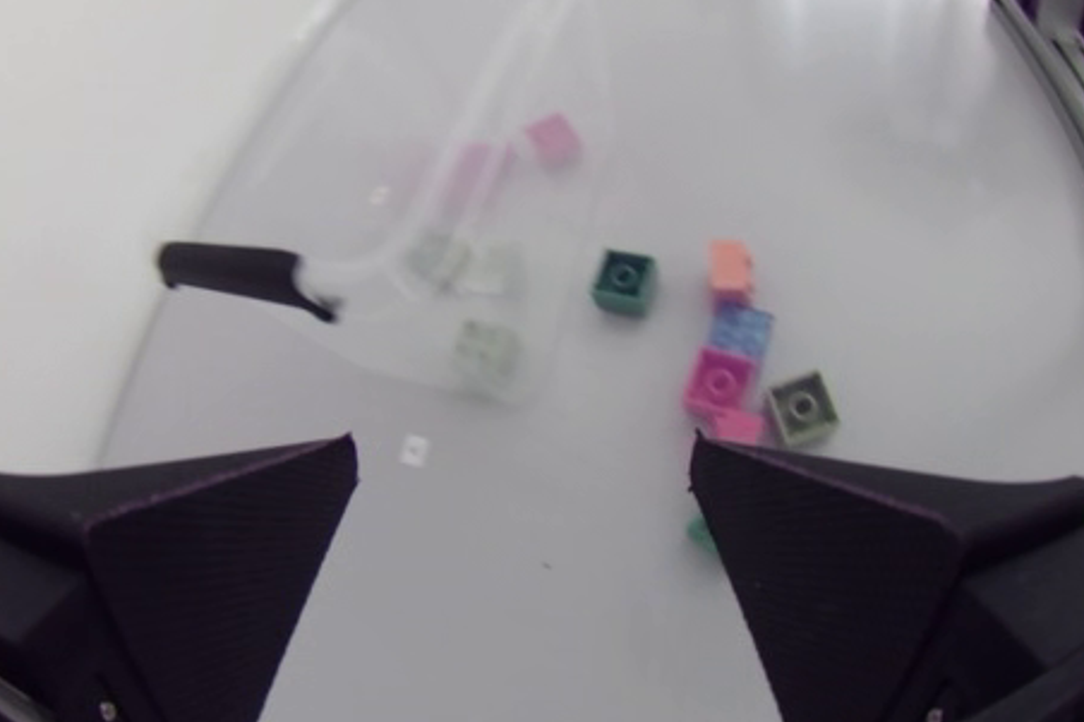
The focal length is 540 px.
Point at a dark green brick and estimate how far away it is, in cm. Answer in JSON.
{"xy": [622, 279], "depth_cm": 32.0}
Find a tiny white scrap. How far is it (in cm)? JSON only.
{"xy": [418, 447], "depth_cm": 32.6}
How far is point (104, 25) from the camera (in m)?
0.390
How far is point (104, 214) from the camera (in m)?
0.435
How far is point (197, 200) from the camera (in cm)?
55.3
